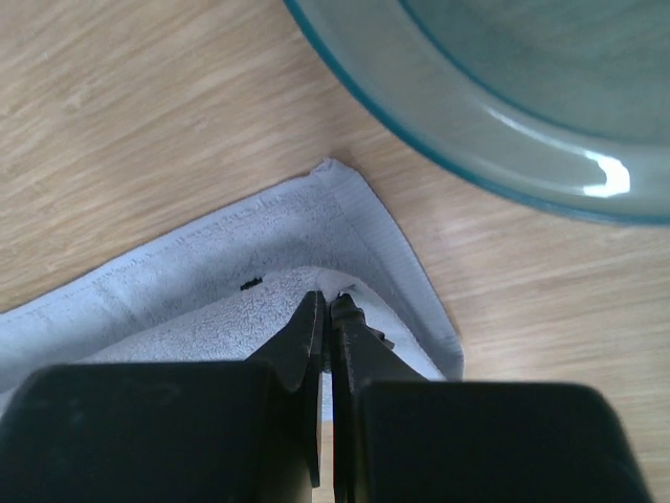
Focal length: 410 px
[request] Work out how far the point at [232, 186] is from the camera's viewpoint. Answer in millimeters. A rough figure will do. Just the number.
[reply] 178
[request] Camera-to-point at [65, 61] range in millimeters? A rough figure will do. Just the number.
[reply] 164
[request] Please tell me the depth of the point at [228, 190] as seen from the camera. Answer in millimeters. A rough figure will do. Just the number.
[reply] 180
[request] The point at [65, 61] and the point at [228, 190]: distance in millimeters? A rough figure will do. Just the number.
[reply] 81
